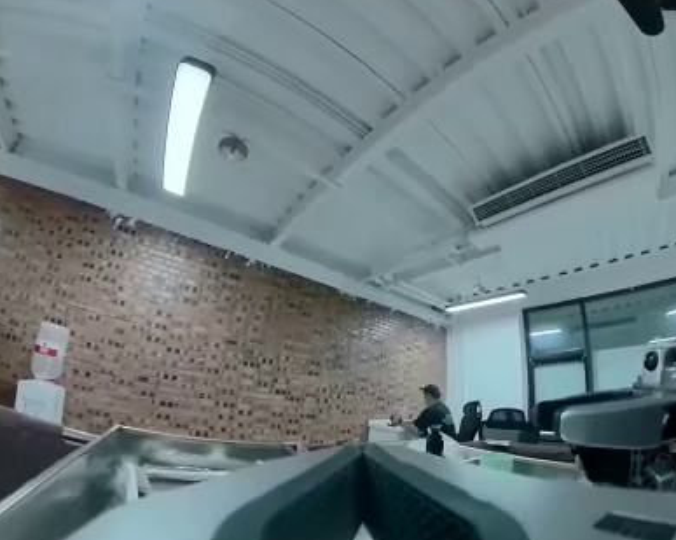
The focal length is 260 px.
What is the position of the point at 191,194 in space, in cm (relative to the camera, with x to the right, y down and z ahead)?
(-191.0, -101.0, 324.7)

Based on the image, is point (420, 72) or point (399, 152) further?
point (399, 152)

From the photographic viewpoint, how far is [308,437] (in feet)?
10.62

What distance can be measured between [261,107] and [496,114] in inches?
76.28

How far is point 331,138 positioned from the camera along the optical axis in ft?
7.77

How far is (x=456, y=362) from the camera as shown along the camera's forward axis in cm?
492.1

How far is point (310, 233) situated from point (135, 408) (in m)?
3.06

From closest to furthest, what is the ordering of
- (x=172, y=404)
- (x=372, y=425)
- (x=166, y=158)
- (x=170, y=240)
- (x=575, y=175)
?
(x=575, y=175) < (x=166, y=158) < (x=172, y=404) < (x=170, y=240) < (x=372, y=425)

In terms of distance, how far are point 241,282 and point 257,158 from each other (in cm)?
156.7

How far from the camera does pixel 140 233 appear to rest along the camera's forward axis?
2.83 meters

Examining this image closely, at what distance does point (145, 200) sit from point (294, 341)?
2.66 m

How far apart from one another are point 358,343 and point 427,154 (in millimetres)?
2988

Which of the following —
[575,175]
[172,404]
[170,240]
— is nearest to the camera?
[575,175]

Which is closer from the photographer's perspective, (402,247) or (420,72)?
(420,72)

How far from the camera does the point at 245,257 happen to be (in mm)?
3519

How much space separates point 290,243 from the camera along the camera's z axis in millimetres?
3946

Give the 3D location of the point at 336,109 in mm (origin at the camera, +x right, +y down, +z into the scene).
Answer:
(-35, -1355, 2087)

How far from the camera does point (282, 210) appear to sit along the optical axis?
11.262ft

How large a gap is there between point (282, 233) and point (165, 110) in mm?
1906

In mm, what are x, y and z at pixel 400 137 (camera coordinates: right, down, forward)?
(472, -1056, 1955)

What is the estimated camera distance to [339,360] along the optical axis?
3.88 meters

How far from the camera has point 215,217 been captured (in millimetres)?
3446
